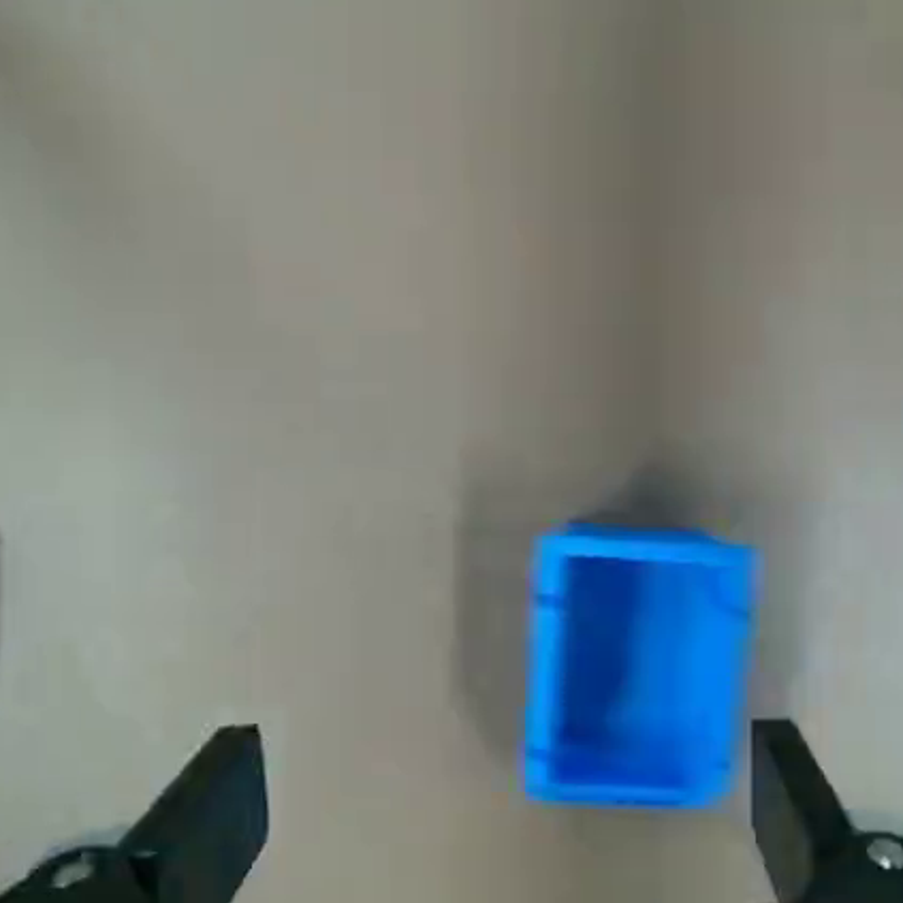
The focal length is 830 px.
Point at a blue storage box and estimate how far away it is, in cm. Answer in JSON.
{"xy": [641, 613], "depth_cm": 52.7}
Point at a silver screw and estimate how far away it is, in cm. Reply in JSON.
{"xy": [889, 854], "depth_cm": 9.5}
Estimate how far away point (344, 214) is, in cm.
49.8
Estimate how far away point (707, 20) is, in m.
0.48
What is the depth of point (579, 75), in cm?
48.8
